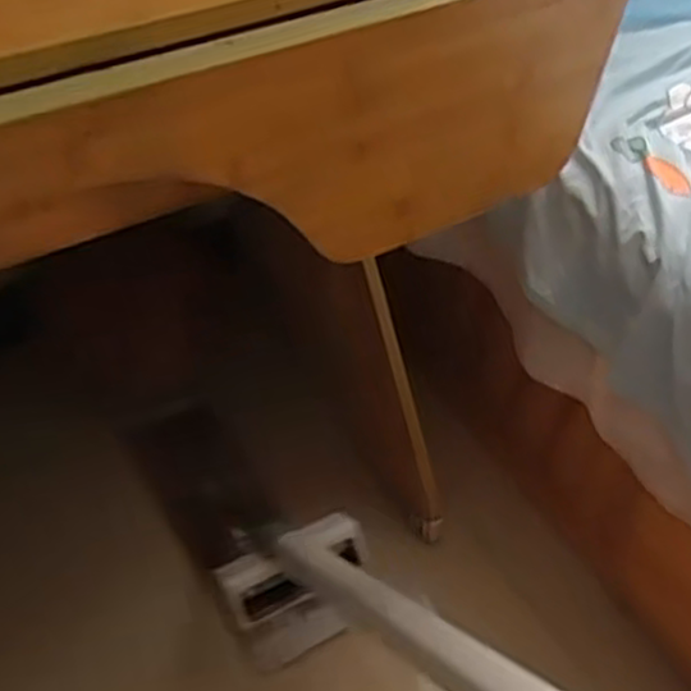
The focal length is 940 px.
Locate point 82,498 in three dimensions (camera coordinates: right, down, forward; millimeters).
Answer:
(-329, 196, 1214)

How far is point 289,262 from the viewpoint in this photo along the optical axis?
122.5 cm

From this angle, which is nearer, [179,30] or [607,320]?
[179,30]

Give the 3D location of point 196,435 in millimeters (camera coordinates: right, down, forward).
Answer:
(-194, 122, 1263)

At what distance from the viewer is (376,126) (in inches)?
23.01

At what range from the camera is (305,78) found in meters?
0.531

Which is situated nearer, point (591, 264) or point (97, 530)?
point (591, 264)

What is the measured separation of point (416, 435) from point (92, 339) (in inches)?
16.15

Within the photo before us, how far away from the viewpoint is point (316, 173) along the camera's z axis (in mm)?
588

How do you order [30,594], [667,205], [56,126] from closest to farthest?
[56,126] → [667,205] → [30,594]

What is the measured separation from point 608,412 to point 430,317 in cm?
23.5

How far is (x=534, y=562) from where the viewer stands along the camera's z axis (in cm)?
105.8

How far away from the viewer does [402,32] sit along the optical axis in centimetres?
54.7

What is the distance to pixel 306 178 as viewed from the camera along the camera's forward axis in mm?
588

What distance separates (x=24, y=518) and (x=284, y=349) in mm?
385

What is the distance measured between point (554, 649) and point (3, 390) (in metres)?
0.715

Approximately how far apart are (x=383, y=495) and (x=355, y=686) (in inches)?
11.16

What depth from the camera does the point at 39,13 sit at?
481 millimetres

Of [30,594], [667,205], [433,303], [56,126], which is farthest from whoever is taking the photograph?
[30,594]

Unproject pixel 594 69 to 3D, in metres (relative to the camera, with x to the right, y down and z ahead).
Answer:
(0.178, -0.194, 0.668)

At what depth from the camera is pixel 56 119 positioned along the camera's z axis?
1.529ft

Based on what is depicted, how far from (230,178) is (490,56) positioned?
18.5cm

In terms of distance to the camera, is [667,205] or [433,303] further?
[433,303]
